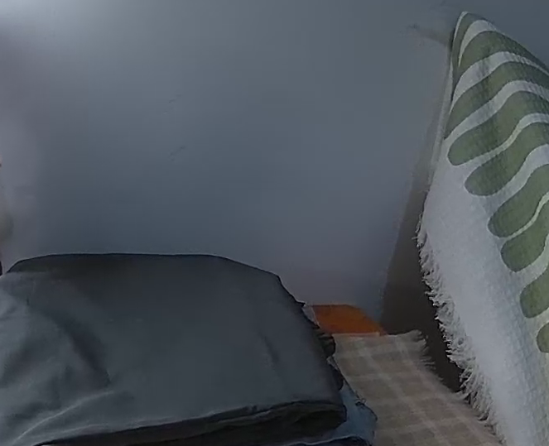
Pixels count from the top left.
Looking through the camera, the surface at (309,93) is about 55.5 centimeters away.
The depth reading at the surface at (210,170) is 53.1 centimeters.
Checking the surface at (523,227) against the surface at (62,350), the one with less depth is the surface at (62,350).
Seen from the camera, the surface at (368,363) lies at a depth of 49.9 centimeters.
